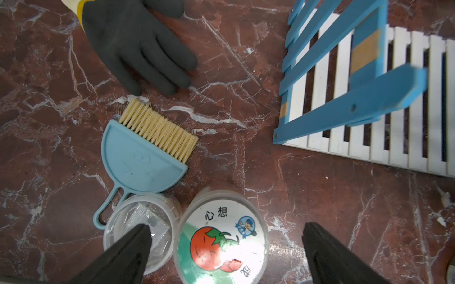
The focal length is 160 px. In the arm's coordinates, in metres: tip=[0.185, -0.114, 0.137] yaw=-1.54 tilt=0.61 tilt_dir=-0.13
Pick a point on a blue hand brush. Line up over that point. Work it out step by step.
Blue hand brush: pixel (147, 147)
Spot straight below the gripper: (221, 210)
Error right in the picture ≈ -0.095 m
Error up in the picture ≈ 0.059 m
Picture right, in the arm's axes = (cos(yaw), sin(yaw)) = (cos(-1.54), sin(-1.54)) = (0.031, -1.000)
Picture up, in the arm's axes = (-sin(yaw), cos(yaw)) = (1.000, 0.031)
Move = error right × picture right + error up × picture up = -0.095 × (0.031, -1.000) + 0.059 × (1.000, 0.031) = (0.056, 0.097) m
Goal = tip + move = (0.185, -0.114) + (0.056, 0.097) = (0.241, -0.017) m
Length of the move = √(0.056² + 0.097²) = 0.112 m
Lined up already (within 0.02 m)? 0.112 ≥ 0.02, so no
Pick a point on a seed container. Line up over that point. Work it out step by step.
Seed container: pixel (222, 236)
Spot straight below the gripper: (221, 210)
Error right in the picture ≈ 0.000 m
Error up in the picture ≈ -0.020 m
Picture right, in the arm's axes = (cos(yaw), sin(yaw)) = (cos(-1.54), sin(-1.54)) = (0.031, -1.000)
Picture up, in the arm's axes = (-sin(yaw), cos(yaw)) = (1.000, 0.031)
Move = error right × picture right + error up × picture up = 0.000 × (0.031, -1.000) + (-0.020) × (1.000, 0.031) = (-0.020, -0.001) m
Goal = tip + move = (0.185, -0.114) + (-0.020, -0.001) = (0.165, -0.115) m
Length of the move = √((-0.020)² + (-0.001)²) = 0.02002 m
Lined up already (within 0.02 m)? 0.02002 ≥ 0.02, so no
